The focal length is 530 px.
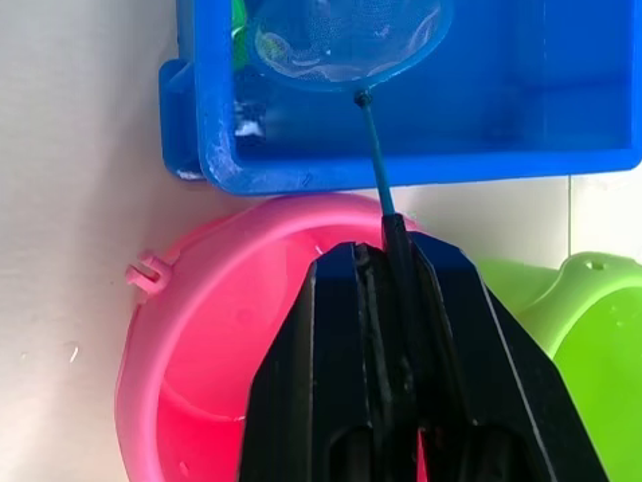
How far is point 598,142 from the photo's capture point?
9.59 inches

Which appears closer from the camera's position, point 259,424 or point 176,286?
point 259,424

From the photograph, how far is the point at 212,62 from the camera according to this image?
150 mm

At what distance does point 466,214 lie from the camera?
0.926 ft

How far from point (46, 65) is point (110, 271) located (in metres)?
0.08

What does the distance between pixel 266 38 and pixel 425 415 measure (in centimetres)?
15.7

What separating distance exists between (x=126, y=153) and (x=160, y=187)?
0.061ft

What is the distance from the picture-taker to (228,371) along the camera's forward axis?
23.0cm

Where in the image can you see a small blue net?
[349,23]

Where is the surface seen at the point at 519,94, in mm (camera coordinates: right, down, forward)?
(110, -81, 280)

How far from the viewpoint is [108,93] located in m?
0.21

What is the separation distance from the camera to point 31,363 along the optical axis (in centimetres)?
21.3

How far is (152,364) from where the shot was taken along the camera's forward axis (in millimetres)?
150

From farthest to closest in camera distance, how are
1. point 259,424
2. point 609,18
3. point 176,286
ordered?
1. point 609,18
2. point 176,286
3. point 259,424

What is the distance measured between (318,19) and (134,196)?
4.00 inches

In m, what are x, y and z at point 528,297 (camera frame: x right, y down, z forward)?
(0.083, 0.022, 0.206)

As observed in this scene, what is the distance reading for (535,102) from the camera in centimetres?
27.6

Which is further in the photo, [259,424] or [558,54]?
[558,54]
